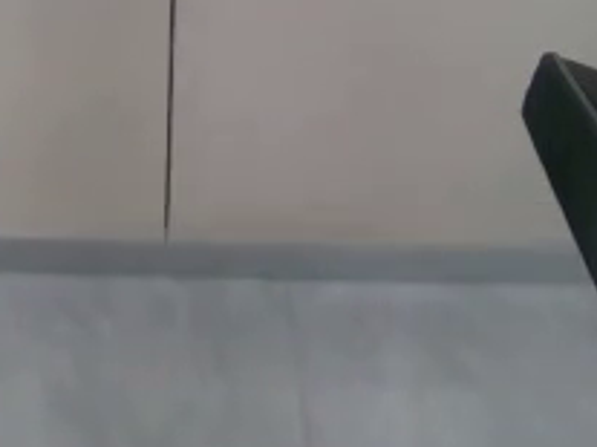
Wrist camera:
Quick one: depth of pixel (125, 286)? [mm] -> Around 954 mm
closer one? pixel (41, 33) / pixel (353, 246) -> Pixel (41, 33)
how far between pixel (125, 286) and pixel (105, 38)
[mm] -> Around 358 mm
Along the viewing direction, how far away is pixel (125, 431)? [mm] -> Around 858 mm
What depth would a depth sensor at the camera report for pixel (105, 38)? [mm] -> Around 659 mm
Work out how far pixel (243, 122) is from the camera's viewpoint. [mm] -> Around 738 mm
